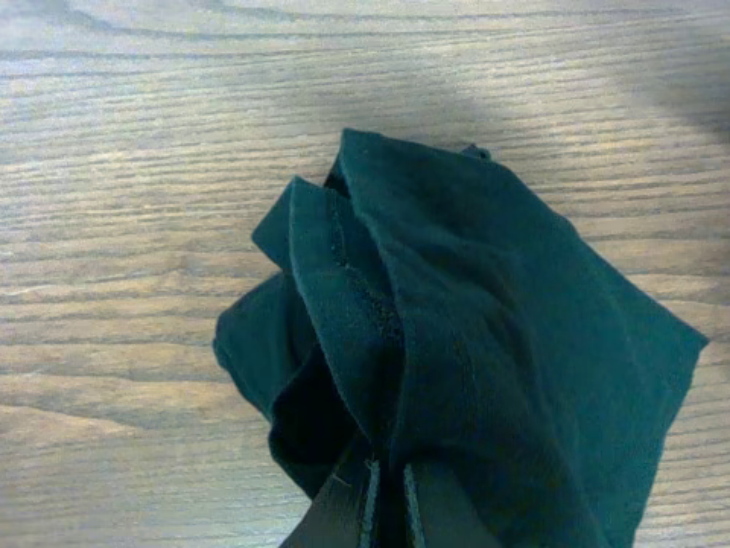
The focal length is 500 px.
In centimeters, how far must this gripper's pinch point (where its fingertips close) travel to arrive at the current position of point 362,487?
2.7

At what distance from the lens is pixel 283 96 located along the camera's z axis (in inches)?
10.31

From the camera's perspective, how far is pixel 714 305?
20.8 centimetres

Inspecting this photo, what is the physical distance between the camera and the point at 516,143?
0.796ft

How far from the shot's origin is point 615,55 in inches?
10.08

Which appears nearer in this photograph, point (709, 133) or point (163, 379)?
point (163, 379)

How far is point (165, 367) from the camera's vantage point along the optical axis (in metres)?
0.218

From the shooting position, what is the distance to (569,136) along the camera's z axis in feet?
0.794

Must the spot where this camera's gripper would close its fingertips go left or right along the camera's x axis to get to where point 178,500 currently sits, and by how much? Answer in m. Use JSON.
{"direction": "left", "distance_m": 0.077}

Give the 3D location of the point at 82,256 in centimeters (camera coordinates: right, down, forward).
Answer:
(-13.4, -0.8, 23.9)

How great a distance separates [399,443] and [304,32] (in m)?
0.256

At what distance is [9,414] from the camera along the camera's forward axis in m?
0.216

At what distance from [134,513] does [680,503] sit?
0.215 meters

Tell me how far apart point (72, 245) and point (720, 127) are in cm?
32.3

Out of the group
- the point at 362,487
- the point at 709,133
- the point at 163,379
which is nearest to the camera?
the point at 362,487

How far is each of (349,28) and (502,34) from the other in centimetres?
8.5

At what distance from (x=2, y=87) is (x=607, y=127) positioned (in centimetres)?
32.4

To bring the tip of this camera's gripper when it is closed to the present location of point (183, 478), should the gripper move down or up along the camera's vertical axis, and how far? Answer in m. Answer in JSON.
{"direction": "down", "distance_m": 0.049}

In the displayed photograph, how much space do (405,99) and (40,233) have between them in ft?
0.632

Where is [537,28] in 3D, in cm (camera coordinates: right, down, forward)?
(9.5, -13.5, 26.6)

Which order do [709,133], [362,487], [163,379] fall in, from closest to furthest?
[362,487] → [163,379] → [709,133]

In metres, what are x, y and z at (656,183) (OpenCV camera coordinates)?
(0.140, -0.043, 0.230)

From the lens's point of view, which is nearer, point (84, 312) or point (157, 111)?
point (84, 312)

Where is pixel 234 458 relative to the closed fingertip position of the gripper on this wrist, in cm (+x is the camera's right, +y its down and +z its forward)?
(-5.6, 4.1, 10.8)

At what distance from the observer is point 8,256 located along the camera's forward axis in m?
0.242

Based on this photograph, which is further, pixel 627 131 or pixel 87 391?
pixel 627 131

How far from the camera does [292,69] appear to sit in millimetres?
268
